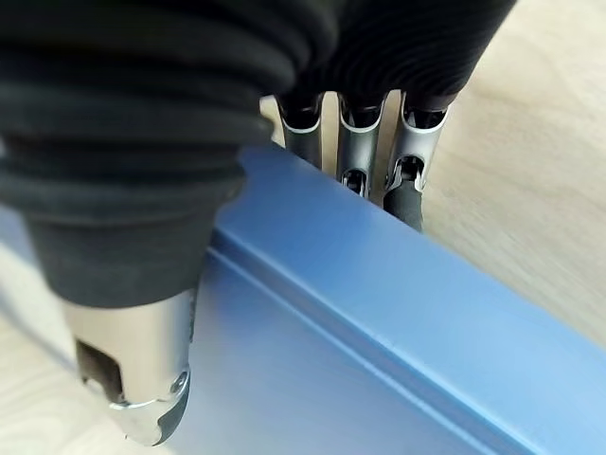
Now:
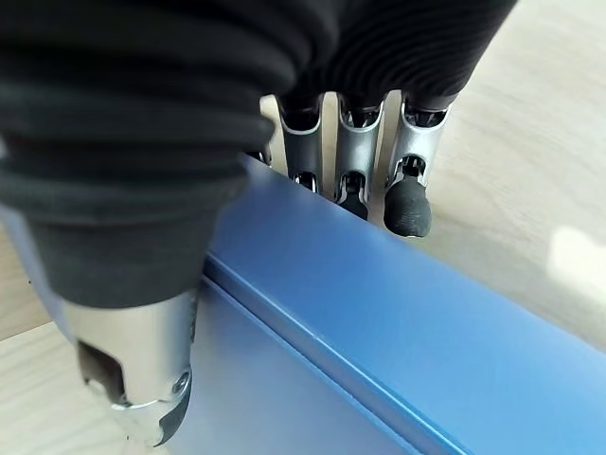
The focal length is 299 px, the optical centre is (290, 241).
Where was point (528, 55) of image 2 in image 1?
out of view
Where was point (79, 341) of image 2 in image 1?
on the gripper
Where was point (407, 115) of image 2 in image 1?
on the gripper
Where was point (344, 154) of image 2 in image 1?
on the gripper
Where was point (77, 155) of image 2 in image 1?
on the gripper
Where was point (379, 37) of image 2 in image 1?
on the gripper
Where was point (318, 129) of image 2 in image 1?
on the gripper
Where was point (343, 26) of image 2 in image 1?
on the gripper
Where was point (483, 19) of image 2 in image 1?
on the gripper
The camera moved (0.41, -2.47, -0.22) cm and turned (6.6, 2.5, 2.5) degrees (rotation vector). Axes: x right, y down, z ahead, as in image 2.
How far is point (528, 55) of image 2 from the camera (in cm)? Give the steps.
Match in image 1: out of view, so can't triangulate
Depth ≈ 13.0 cm
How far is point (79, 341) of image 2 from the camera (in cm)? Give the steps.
Match in image 1: it moves with the camera, so can't triangulate
Depth ≈ 7.2 cm
